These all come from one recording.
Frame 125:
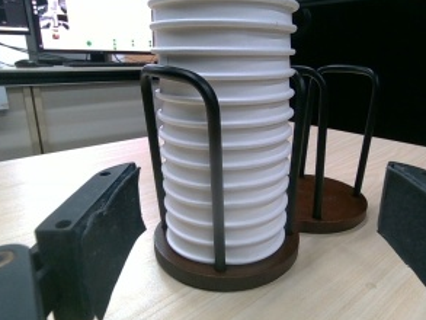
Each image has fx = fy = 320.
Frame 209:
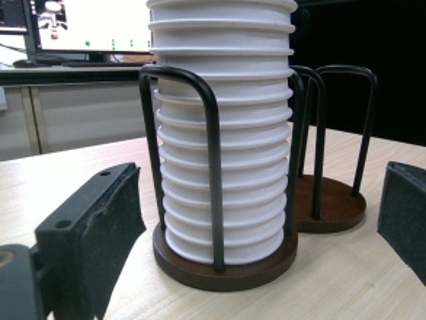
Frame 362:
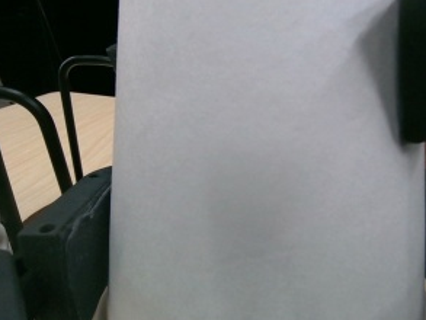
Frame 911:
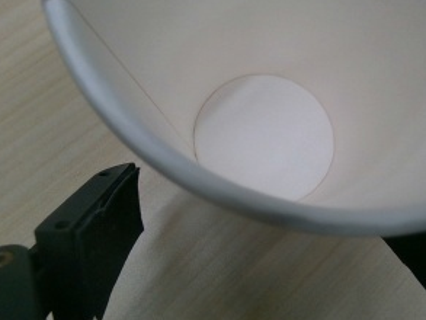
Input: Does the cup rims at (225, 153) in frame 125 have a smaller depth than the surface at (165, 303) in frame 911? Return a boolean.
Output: false
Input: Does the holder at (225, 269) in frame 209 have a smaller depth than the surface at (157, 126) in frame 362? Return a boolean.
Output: false
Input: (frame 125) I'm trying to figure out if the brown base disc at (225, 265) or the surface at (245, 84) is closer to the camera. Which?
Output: the surface at (245, 84)
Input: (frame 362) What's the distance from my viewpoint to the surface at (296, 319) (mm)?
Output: approximately 58 mm
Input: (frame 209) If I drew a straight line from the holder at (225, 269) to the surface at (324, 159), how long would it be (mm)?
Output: approximately 302 mm
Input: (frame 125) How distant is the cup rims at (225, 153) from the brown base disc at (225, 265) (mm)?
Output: approximately 71 mm
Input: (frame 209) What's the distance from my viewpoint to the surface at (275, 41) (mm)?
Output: approximately 168 mm
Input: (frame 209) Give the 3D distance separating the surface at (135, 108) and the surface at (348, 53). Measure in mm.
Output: approximately 1039 mm
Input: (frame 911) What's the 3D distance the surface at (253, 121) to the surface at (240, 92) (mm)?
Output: approximately 13 mm
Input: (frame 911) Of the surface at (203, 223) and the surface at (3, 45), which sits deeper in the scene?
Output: the surface at (3, 45)
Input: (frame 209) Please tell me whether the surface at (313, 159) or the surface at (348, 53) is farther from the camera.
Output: the surface at (348, 53)
